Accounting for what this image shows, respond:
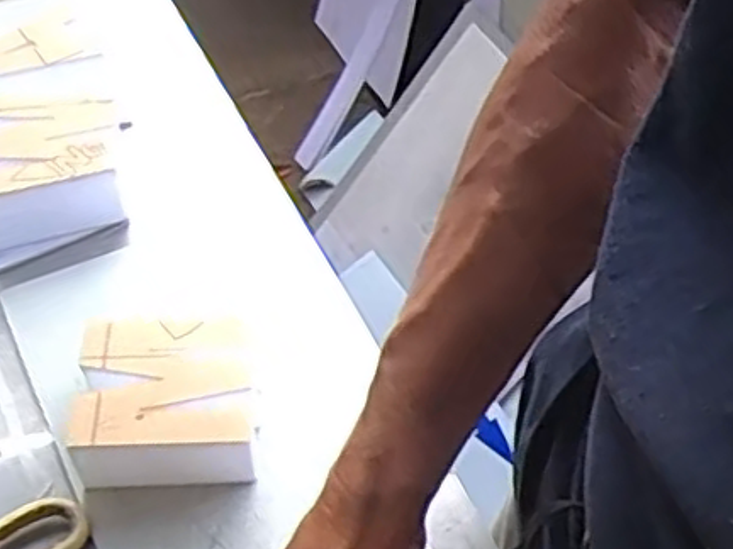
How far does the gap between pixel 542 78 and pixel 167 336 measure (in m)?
0.229

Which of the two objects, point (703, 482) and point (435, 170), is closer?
point (703, 482)

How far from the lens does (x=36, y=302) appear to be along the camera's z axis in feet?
1.811

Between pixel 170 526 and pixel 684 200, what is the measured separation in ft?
0.967

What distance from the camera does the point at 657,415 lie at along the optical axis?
0.820ft

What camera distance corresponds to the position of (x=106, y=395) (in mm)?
453

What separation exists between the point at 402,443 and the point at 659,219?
0.123 metres

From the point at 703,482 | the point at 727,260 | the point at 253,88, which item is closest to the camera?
the point at 703,482

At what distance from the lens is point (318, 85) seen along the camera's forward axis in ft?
5.866

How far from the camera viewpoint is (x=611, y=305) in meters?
0.283

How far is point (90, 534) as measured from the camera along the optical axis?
17.87 inches

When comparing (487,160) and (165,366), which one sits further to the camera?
(165,366)

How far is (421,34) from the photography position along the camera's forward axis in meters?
1.751

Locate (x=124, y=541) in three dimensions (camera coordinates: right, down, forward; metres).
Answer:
(-0.114, 0.126, 0.454)

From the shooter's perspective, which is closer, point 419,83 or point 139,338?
point 139,338

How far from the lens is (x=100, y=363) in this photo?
466mm

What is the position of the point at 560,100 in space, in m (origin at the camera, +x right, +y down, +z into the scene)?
(0.071, -0.063, 0.350)

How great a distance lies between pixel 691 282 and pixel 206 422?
25.2 cm

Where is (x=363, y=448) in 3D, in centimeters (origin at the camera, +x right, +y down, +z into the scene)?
(-0.1, 6.3, 34.5)

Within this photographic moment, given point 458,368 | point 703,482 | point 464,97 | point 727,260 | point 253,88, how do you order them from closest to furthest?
point 703,482 < point 727,260 < point 458,368 < point 464,97 < point 253,88

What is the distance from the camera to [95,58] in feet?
2.021

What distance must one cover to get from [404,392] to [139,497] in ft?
0.608

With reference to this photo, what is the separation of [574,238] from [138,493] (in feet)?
0.823
